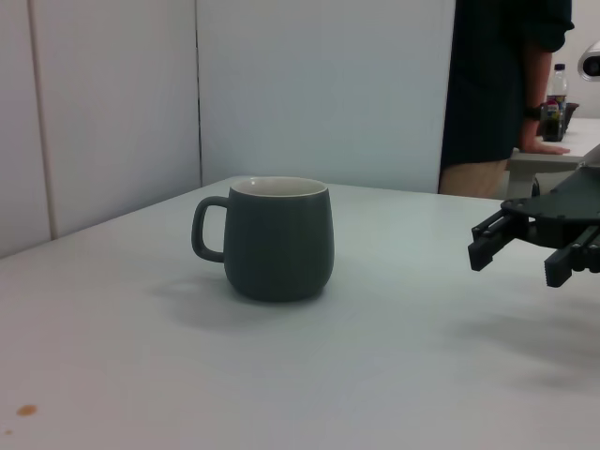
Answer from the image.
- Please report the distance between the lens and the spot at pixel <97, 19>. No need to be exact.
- From the viewpoint of this photo, the spot at pixel <97, 19> is 630 mm away.
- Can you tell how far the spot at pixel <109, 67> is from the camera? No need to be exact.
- The spot at pixel <109, 67> is at a depth of 660 mm.
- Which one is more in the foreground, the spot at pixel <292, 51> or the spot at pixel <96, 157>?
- In this photo, of the spot at pixel <292, 51> and the spot at pixel <96, 157>, the one closer to the camera is the spot at pixel <96, 157>.
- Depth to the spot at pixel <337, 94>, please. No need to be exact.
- The distance between the lens and the spot at pixel <337, 94> is 830 mm.
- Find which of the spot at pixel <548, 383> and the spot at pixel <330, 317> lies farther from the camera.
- Between the spot at pixel <548, 383> and the spot at pixel <330, 317>, the more distant from the lens is the spot at pixel <330, 317>.
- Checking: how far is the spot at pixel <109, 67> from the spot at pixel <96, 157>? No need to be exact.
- The segment joining the spot at pixel <109, 67> and the spot at pixel <96, 157> has a length of 104 mm.
